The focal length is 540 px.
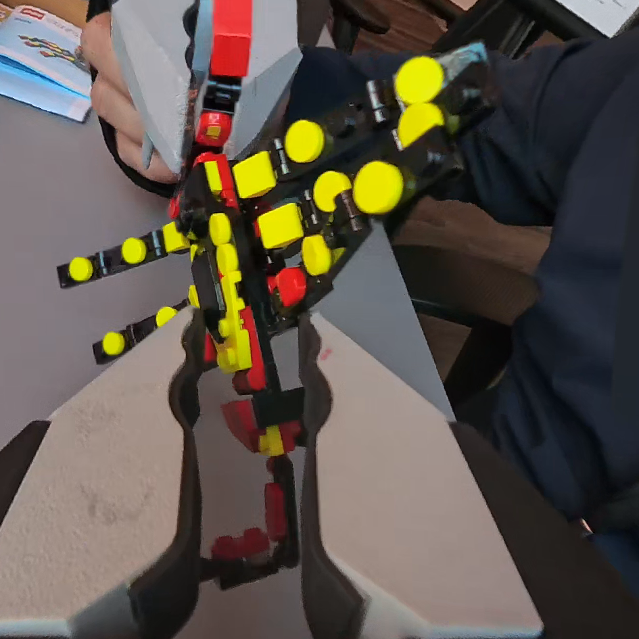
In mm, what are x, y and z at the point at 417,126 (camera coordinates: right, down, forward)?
(17, -35, 109)

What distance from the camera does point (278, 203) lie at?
0.14 metres

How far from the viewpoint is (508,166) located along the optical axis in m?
0.45

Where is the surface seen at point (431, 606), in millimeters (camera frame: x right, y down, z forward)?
(13, 35, 65)

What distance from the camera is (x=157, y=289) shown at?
26.5 centimetres

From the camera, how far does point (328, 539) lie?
0.07 metres

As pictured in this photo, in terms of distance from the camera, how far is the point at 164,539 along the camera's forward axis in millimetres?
69

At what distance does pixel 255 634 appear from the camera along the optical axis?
16.9 cm

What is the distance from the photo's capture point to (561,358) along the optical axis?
34.0cm

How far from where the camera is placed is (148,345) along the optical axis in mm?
110

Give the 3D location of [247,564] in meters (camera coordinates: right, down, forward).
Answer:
(-0.018, 0.060, 0.125)

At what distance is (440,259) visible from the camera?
0.53 metres
